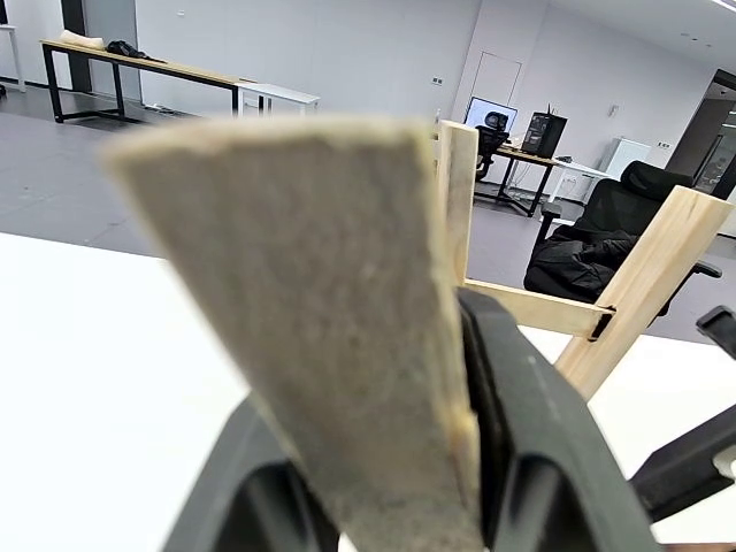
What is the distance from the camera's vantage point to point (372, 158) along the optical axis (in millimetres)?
40

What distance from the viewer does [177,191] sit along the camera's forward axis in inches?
1.57

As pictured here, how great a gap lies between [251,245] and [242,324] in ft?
0.038

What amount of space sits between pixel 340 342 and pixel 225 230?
0.021 meters

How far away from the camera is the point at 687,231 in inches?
8.36

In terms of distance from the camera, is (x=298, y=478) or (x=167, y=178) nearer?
(x=167, y=178)

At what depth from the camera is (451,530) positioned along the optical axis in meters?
0.066

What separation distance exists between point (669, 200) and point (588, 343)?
0.353ft

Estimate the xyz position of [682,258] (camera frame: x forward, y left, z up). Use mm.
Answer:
(217, -186, 22)

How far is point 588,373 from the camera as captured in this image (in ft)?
0.842

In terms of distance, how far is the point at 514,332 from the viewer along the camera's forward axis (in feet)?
0.220

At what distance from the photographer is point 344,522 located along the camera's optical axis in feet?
0.212

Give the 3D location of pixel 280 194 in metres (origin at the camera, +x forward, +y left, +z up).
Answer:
(0.041, 0.012, 0.012)

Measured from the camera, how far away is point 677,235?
21.7cm

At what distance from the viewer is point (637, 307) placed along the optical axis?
0.234 metres

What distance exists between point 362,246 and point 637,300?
10.09 inches

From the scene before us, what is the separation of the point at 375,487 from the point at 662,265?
247 millimetres

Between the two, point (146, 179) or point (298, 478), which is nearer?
point (146, 179)

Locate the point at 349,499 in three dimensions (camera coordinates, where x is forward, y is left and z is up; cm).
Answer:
(6.2, 0.6, -3.7)

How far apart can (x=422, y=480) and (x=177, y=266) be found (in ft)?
0.168
